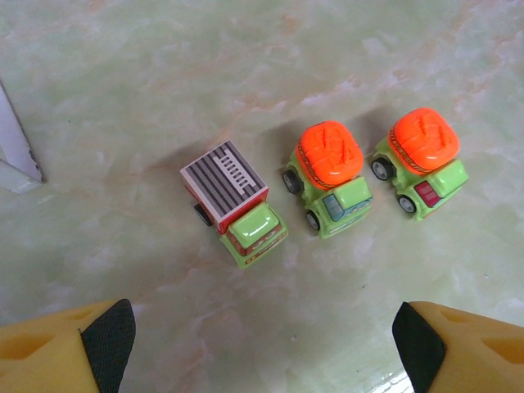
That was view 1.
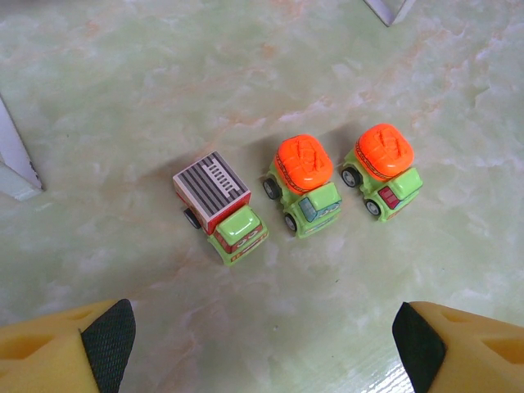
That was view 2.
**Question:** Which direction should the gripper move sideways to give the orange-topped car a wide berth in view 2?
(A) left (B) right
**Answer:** A

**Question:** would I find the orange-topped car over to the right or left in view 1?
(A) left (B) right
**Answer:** B

